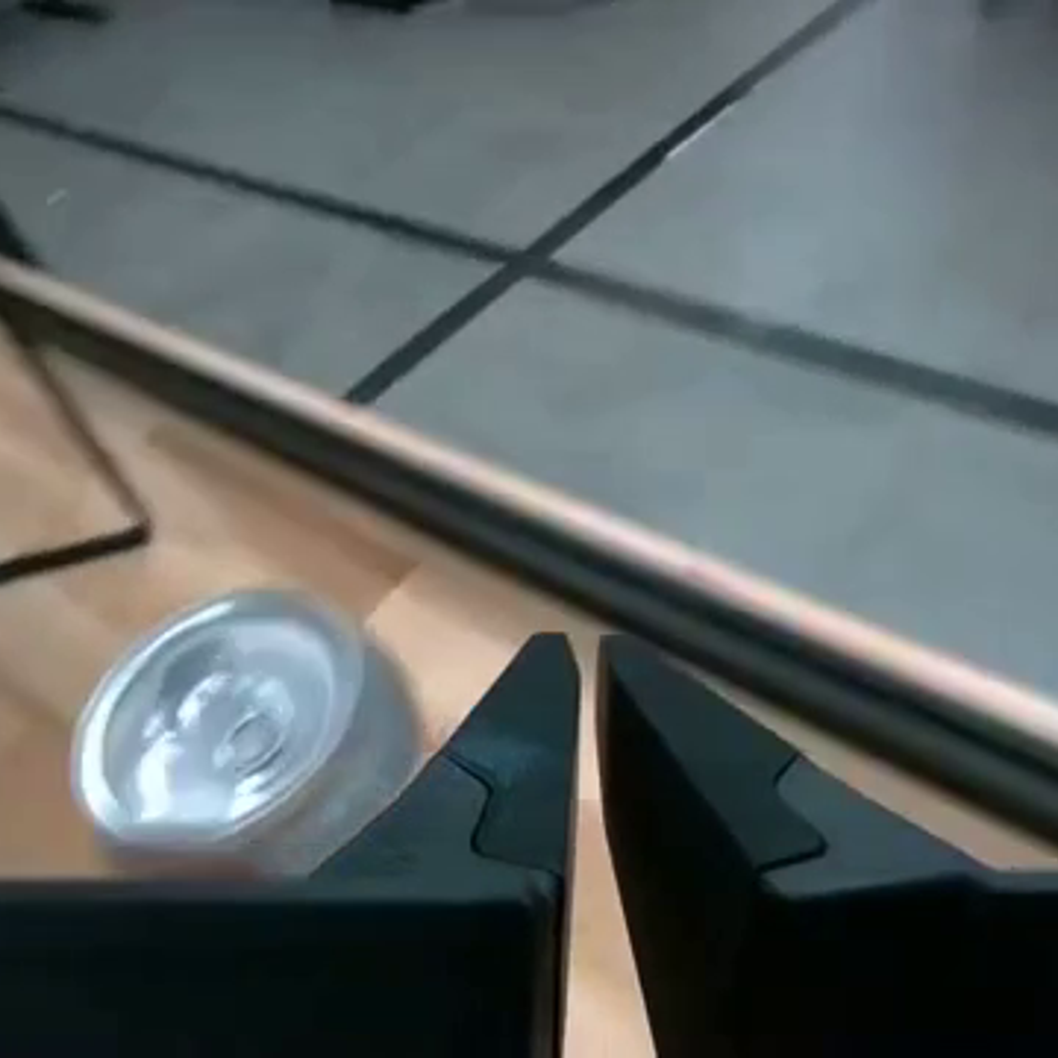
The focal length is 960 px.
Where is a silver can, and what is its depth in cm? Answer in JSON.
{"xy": [245, 736], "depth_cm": 16.4}
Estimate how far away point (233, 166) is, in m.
2.566
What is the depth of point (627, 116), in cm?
228.0
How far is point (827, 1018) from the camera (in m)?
0.047
